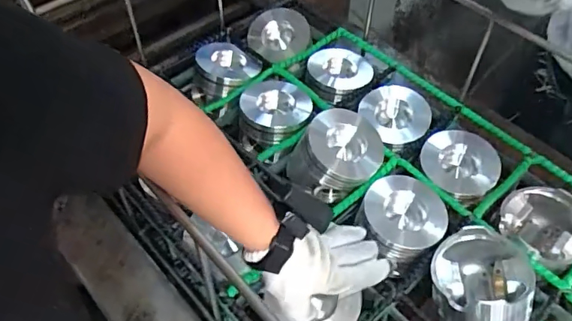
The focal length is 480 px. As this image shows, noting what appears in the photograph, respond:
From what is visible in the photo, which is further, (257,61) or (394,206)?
(257,61)

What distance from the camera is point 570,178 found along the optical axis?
662 mm

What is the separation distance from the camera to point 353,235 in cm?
58.5

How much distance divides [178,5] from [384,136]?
0.70 m

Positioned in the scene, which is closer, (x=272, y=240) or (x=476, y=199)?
(x=272, y=240)

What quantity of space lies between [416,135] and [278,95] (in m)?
0.22

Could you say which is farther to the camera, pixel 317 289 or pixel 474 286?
pixel 474 286

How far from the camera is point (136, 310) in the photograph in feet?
2.00

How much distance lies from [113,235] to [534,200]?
587 millimetres

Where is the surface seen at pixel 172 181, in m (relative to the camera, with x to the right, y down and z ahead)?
(-0.103, 0.019, 0.438)

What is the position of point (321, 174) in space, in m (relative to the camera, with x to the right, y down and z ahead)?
(0.048, 0.019, 0.648)

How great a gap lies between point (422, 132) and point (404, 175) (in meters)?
0.09

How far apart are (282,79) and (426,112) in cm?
23.5

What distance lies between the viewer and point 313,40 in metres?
0.90

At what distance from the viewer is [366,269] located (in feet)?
1.85

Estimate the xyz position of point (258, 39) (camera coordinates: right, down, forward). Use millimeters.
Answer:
(-50, -222, 882)

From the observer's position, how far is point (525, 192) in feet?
2.14

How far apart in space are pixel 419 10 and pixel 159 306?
117.8 cm

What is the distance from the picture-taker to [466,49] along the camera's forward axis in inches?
58.58

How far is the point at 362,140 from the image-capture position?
25.91 inches

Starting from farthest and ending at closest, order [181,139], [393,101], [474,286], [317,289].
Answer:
[393,101] → [474,286] → [317,289] → [181,139]

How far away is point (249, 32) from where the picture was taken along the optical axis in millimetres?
888

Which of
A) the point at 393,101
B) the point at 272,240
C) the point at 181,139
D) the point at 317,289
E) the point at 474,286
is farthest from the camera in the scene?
the point at 393,101
